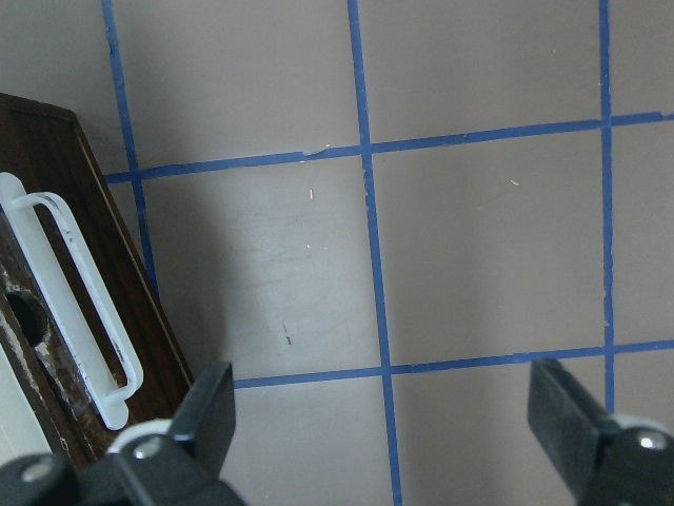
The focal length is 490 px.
Q: In the end effector's frame, where vertically is the white handle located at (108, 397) compared with the gripper's line of pointing? In cm, please. Positive means down.
A: 11.2
Q: depth of the white handle
In cm, please.
A: 36.8
Q: which way to nudge the arm for the white handle, left or right
A: left
